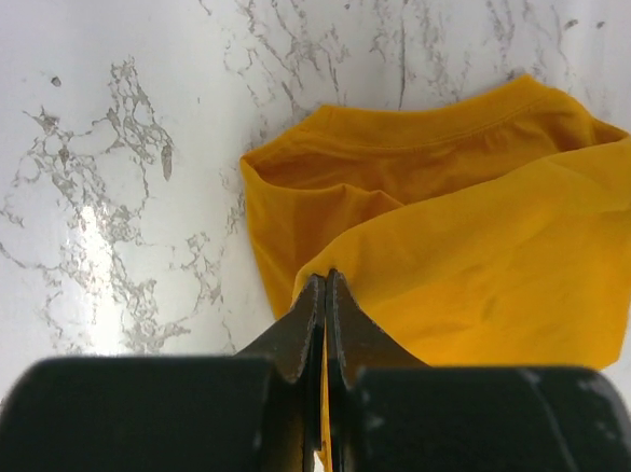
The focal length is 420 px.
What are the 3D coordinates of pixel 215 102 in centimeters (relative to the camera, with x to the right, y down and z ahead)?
(-5.3, -7.1, 22.6)

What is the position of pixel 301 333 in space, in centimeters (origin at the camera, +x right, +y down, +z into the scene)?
(-0.3, 2.1, 9.1)

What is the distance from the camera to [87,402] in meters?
0.033

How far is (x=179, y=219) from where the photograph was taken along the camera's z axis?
0.764 ft

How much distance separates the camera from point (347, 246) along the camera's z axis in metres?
0.148

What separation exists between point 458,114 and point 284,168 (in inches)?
4.49

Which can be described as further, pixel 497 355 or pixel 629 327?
pixel 629 327

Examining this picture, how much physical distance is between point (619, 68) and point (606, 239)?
13.3 cm

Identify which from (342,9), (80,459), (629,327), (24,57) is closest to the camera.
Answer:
(80,459)

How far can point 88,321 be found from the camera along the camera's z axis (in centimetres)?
23.1

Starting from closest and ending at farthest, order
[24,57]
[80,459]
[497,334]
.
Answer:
[80,459], [24,57], [497,334]

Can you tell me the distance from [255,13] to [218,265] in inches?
5.46

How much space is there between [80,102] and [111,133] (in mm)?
19

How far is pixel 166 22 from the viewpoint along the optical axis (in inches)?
8.39

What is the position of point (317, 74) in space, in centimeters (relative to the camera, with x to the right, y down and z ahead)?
(0.1, -9.1, 23.8)

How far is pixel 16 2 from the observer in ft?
0.643

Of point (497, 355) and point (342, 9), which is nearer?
point (342, 9)

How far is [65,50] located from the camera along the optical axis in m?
0.204

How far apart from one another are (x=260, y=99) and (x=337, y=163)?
2.18 inches

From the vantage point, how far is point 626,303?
286 millimetres

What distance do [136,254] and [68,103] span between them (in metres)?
0.082

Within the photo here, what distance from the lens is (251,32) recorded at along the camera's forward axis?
8.84 inches

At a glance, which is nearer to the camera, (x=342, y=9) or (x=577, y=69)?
(x=342, y=9)
